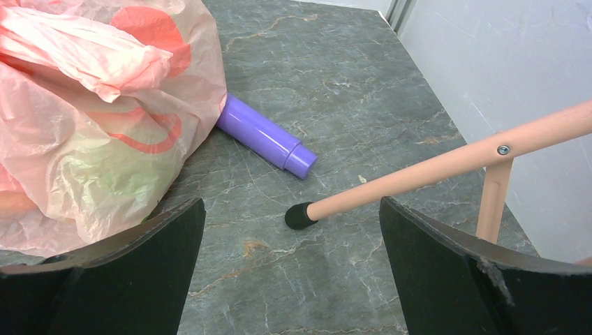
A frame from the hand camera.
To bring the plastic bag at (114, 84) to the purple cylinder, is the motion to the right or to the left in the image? Right
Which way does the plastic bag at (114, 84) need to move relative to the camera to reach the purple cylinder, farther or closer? Farther
